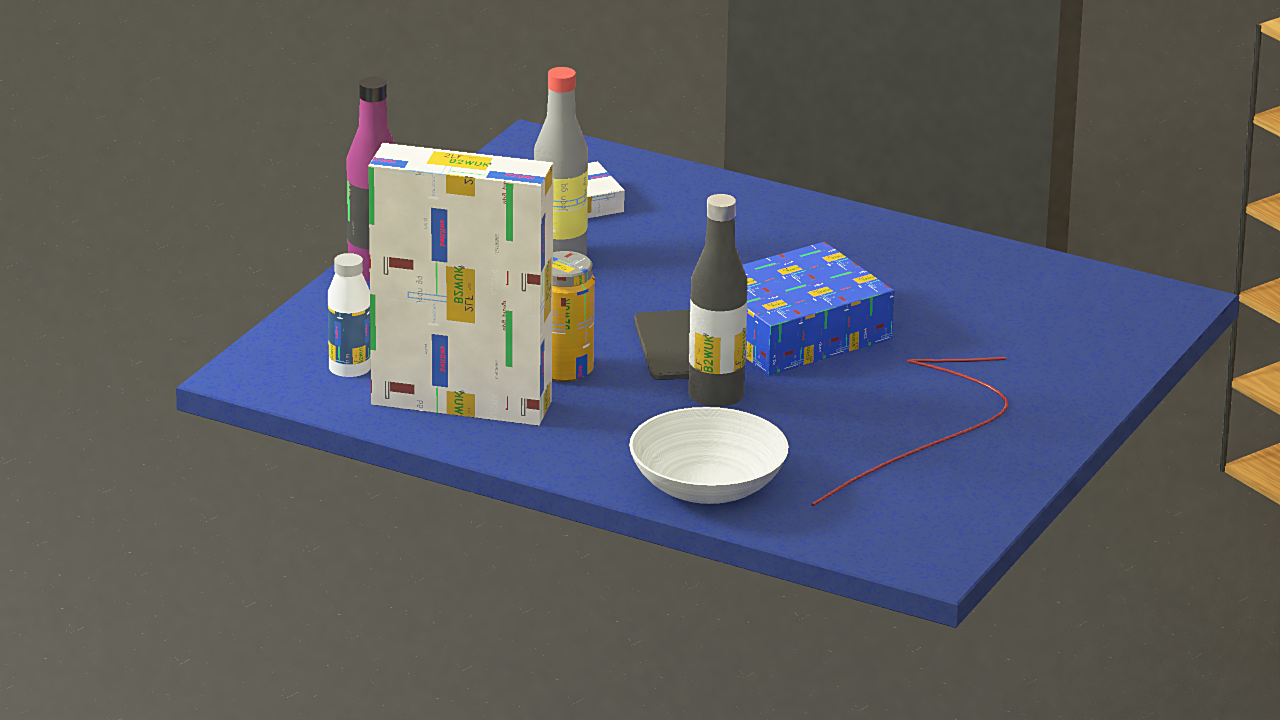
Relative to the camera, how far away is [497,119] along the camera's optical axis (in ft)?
25.615

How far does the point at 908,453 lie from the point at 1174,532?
5.101ft

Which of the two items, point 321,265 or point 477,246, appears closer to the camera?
point 477,246

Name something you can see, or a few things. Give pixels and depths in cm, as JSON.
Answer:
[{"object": "box", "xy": [812, 308], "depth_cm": 539.1}, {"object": "phone", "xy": [665, 342], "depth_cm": 542.9}]

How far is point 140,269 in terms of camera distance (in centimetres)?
734.3

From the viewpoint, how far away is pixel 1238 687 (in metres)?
6.378

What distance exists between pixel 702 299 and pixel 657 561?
4.609ft

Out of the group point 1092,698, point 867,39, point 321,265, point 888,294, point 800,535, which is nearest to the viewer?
point 800,535

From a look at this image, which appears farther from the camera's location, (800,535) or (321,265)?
(321,265)

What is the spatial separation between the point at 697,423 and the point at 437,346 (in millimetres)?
288

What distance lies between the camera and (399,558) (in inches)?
260.91

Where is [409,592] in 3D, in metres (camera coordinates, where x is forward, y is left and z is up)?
(6.551, 0.302, -0.305)

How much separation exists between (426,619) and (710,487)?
146.8 cm

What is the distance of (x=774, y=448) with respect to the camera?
518.0 centimetres

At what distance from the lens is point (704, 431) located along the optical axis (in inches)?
205.58

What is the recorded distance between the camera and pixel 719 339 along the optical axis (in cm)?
528.2

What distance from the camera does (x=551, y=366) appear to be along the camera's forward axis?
530.3 centimetres

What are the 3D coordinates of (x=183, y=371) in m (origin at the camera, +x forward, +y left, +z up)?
(7.071, 0.646, -0.016)
